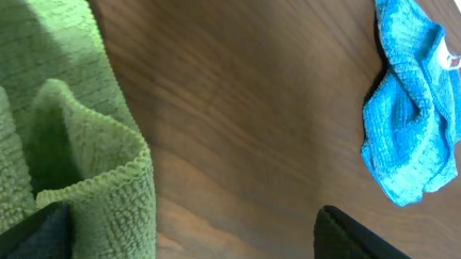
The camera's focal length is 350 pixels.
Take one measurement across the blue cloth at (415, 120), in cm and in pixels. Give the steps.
Physical span ≈ 18.6 cm
Opposite edges: (413, 202), (419, 6)
Span in the image = √((419 − 413)² + (202 − 6)²) = 196 px
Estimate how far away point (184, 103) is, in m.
0.21
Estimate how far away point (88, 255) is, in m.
0.10
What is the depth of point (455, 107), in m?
0.33
